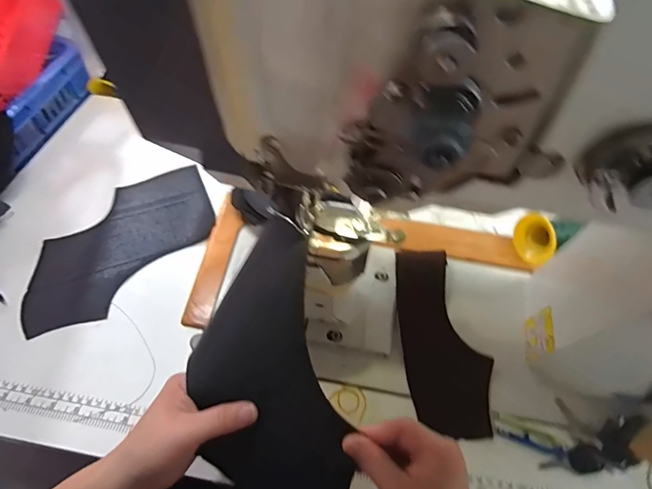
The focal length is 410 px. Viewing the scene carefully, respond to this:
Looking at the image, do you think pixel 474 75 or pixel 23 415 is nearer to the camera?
pixel 474 75

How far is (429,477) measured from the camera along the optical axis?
0.29 meters

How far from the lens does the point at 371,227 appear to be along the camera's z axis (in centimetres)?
31.8

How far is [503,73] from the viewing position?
0.450 ft

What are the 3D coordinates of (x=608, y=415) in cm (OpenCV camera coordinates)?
(30.3, 18.4, 43.3)

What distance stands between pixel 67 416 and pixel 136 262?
0.608 ft

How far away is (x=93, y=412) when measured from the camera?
41.3 cm

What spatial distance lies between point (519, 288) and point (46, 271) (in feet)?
1.91

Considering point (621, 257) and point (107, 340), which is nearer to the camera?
point (621, 257)

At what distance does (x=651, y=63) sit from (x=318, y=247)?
0.778 ft

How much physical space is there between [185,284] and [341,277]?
0.879 ft

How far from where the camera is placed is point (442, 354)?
0.46m

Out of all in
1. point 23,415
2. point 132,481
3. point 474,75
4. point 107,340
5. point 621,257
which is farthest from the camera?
point 107,340

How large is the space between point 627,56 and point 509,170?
0.06 metres

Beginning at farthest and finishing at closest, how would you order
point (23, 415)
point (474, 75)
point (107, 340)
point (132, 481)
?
1. point (107, 340)
2. point (23, 415)
3. point (132, 481)
4. point (474, 75)

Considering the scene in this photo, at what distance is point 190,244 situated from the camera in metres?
0.54

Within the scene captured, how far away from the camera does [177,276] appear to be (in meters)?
0.53

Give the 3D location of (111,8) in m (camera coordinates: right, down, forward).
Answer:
(-0.085, -0.094, 0.162)

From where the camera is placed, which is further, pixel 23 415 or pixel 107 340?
pixel 107 340

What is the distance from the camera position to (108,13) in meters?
0.16

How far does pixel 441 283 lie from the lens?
0.48 metres

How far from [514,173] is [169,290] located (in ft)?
1.51

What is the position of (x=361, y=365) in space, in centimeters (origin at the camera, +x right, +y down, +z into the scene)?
(3.9, 13.6, 45.5)
